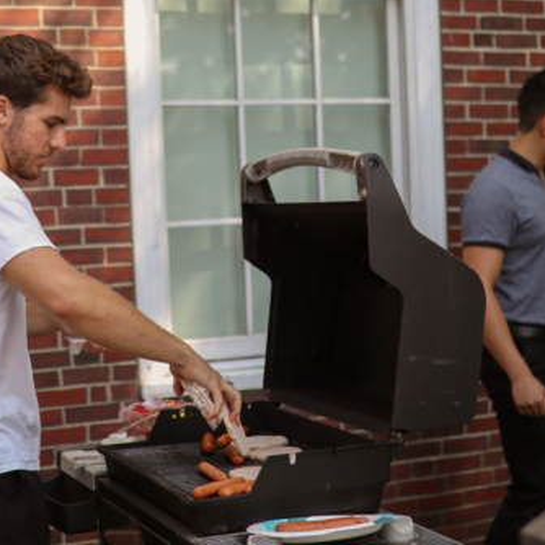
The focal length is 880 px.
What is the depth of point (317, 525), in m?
1.872
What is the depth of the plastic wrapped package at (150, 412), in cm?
304.4
